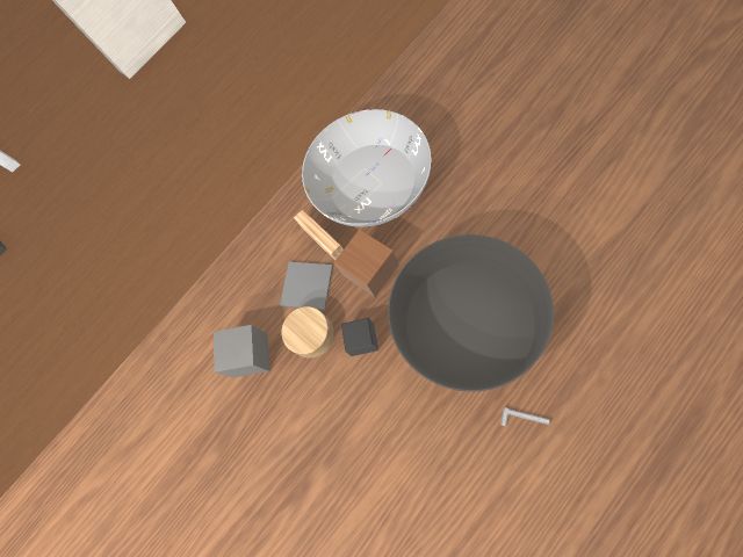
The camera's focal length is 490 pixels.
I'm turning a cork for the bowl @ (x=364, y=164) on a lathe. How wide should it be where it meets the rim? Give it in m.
approx. 0.130 m
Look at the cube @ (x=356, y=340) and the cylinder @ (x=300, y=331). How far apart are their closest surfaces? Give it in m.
approx. 0.014 m
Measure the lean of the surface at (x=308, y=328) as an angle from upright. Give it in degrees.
approx. 90°
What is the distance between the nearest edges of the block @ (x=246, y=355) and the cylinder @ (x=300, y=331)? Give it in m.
approx. 0.023 m
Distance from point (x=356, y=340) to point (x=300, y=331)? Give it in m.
approx. 0.058 m
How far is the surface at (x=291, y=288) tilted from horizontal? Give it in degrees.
approx. 0°
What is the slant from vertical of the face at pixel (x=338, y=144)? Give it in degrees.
approx. 36°
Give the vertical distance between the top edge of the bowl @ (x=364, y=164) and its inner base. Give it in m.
approx. 0.034 m
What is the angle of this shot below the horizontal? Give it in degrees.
approx. 68°
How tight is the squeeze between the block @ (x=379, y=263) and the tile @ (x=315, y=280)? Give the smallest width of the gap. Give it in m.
approx. 0.014 m
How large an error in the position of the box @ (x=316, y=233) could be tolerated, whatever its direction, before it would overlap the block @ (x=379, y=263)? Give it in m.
approx. 0.012 m
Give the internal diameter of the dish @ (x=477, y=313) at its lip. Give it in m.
approx. 0.135 m
